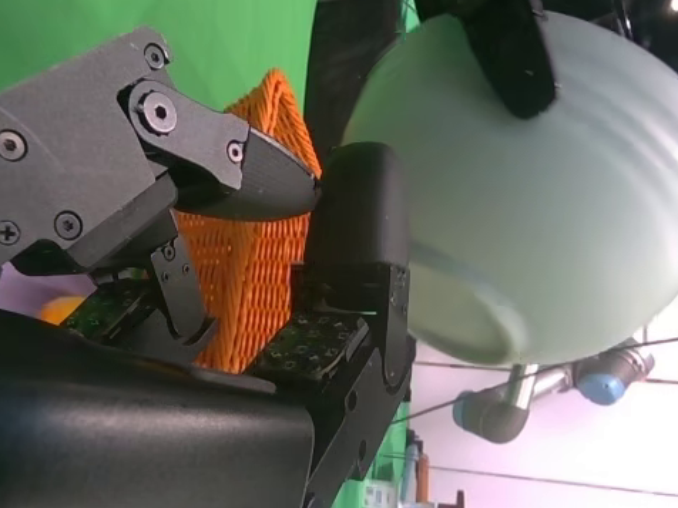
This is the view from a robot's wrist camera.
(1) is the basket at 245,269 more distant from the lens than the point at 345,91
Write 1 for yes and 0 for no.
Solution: 0
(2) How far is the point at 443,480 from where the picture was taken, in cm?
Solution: around 194.6 centimetres
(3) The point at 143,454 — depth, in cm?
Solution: around 7.0 centimetres
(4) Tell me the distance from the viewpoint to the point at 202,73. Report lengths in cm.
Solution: around 48.0 centimetres
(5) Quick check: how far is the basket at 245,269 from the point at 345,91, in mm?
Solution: around 780 millimetres
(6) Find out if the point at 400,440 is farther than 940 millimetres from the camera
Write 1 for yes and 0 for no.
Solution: 1
